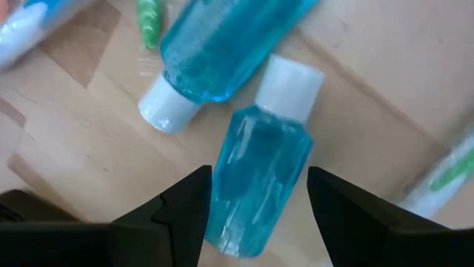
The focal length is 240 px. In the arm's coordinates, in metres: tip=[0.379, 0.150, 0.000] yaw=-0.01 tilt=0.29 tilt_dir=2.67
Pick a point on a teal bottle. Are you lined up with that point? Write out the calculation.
Teal bottle: pixel (255, 174)
Spot straight below the gripper: (260, 175)
Offset right in the image ≈ -0.001 m
Offset up in the image ≈ 0.003 m
Image right, in the arm's axes = (cos(yaw), sin(yaw)) = (cos(-0.01), sin(-0.01)) = (1.000, -0.010)
Image up, in the arm's axes = (-sin(yaw), cos(yaw)) = (0.010, 1.000)
Move = offset right · image right + offset up · image up = -0.001 · (1.000, -0.010) + 0.003 · (0.010, 1.000) = (-0.001, 0.003) m
New position = tip + move = (0.379, 0.150) + (-0.001, 0.003) = (0.378, 0.153) m
Length of the move = √((-0.001)² + 0.003²) = 0.003 m
Lined up (within 0.02 m)? 0.003 < 0.02, so yes
